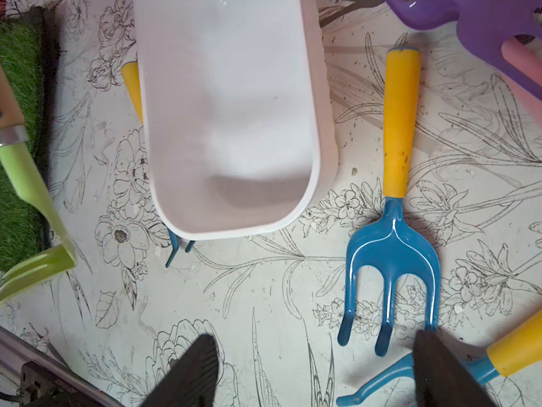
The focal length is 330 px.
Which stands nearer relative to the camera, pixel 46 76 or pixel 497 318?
pixel 497 318

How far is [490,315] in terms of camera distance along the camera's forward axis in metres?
0.22

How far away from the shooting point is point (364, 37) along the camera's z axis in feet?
0.81

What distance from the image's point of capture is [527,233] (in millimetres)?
199

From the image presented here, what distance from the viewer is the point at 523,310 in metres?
0.20

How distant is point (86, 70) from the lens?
45.6 cm

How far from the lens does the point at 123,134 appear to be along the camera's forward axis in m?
0.42

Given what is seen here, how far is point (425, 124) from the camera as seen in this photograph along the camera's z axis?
0.751ft

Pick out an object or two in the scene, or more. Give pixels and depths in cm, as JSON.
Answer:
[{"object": "storage box", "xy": [227, 84], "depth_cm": 32.5}]

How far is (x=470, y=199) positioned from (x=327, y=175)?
0.340ft

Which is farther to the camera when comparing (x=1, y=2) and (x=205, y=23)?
(x=1, y=2)

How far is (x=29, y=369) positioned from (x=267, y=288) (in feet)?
1.40

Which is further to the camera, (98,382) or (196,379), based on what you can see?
(98,382)

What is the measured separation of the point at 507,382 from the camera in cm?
21.5

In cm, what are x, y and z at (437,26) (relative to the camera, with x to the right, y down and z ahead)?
(11.9, -11.8, 20.9)

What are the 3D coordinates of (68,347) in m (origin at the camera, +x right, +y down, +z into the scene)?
(-0.267, 0.176, 0.506)

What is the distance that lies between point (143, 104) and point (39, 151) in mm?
296

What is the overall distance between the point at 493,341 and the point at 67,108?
1.805 ft
